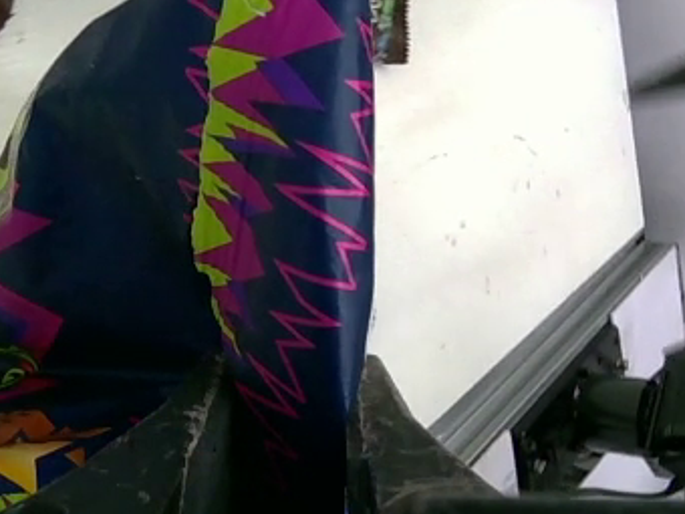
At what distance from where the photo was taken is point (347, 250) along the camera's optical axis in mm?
105

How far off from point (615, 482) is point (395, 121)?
1.458 feet

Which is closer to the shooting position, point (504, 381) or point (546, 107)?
point (504, 381)

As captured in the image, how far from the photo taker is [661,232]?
84.7 cm

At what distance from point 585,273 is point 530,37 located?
207mm

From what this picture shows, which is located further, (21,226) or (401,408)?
(21,226)

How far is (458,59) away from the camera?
52.2cm

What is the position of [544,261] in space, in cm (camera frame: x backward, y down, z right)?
(-61.9, 0.3, 15.7)

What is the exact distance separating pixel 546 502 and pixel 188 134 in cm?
9.9

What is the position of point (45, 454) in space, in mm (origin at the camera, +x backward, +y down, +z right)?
(-133, 34, -51)

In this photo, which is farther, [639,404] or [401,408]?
[639,404]

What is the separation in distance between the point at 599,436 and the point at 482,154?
0.805 feet

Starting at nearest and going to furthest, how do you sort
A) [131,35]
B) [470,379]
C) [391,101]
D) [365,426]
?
[365,426] → [131,35] → [391,101] → [470,379]

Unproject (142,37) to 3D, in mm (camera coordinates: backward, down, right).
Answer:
(-125, -34, -32)

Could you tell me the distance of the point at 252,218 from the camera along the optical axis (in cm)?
10.8

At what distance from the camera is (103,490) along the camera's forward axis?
0.081m

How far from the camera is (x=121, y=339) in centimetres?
14.7

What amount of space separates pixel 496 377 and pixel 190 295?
0.450 m

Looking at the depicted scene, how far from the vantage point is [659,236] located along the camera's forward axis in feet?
2.789

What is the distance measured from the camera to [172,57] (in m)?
0.123

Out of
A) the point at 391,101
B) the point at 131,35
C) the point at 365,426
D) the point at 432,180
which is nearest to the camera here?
the point at 365,426

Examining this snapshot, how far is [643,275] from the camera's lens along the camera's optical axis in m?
0.766

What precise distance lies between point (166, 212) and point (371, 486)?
67mm
